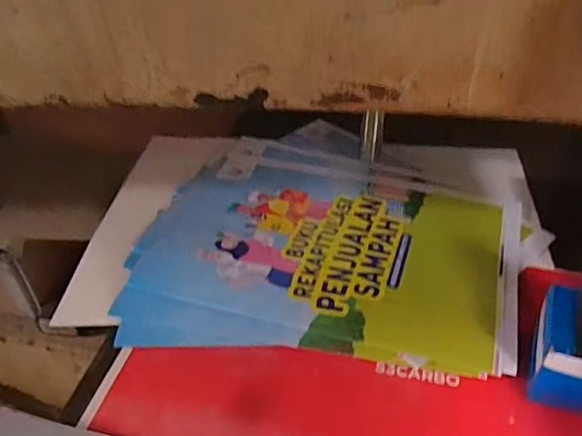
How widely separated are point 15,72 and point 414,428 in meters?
0.398

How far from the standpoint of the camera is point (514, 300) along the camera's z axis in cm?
44.4

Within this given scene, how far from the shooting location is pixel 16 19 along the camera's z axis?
388 mm

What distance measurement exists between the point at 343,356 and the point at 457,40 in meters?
0.243

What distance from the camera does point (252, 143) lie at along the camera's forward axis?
25.73 inches

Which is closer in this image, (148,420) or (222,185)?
(148,420)

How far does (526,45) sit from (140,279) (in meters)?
0.347

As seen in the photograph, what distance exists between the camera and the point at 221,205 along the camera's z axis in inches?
21.89

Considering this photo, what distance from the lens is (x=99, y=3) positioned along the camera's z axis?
1.202 feet

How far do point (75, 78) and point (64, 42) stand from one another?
0.027 meters

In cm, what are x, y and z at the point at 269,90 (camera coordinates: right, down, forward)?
(-1.5, -9.0, 38.0)

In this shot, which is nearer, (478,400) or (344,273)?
(478,400)

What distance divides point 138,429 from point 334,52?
0.295 metres

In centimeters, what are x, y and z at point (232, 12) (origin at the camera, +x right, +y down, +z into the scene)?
(-3.7, -13.1, 34.9)

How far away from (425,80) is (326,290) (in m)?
0.192

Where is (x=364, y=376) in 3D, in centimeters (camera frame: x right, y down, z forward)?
(5.7, 12.2, 40.8)

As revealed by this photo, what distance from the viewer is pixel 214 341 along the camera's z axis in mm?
435

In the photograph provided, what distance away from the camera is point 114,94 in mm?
410

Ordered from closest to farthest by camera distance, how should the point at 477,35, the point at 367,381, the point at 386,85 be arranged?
the point at 477,35, the point at 386,85, the point at 367,381

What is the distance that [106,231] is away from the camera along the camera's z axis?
1.815ft

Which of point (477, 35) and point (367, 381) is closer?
point (477, 35)

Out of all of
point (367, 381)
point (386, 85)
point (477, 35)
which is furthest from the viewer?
point (367, 381)

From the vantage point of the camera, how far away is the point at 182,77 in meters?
0.387
